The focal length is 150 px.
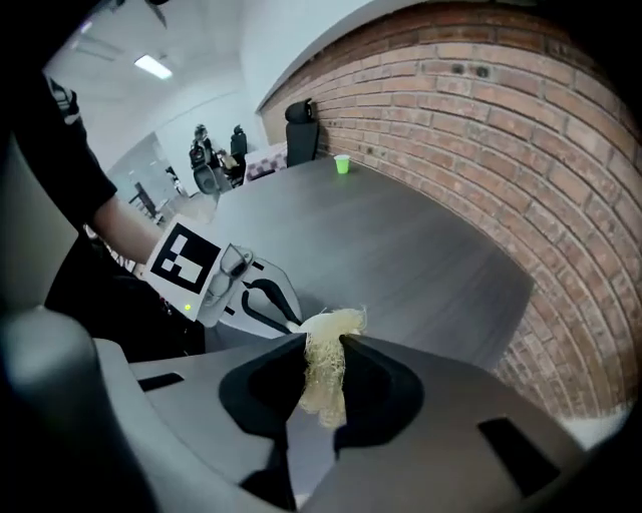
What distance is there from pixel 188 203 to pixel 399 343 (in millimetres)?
4550

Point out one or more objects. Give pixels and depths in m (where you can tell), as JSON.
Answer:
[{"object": "brick wall", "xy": [522, 150]}, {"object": "scrubber", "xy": [324, 376]}, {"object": "small green cup", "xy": [343, 165], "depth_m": 0.672}]

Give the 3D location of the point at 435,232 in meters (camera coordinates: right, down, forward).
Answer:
(0.333, -0.075, 0.379)

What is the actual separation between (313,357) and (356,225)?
1.293 ft

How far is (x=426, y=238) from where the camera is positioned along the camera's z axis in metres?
0.370

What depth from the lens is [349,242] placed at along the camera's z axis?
0.396m

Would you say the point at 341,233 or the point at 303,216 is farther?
the point at 303,216

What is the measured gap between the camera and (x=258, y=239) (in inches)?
17.96

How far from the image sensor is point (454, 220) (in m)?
0.401

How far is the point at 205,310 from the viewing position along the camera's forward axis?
0.456 ft

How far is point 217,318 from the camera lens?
146 mm

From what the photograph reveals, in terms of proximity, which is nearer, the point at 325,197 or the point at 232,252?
the point at 232,252

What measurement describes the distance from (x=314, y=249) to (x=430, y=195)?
50.4 centimetres

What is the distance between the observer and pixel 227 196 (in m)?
0.743

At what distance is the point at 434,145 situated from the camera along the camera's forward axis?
378 millimetres

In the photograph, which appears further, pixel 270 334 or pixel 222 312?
pixel 270 334

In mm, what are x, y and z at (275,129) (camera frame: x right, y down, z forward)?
(-822, -2293, 2160)

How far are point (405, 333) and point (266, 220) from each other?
52.3 cm
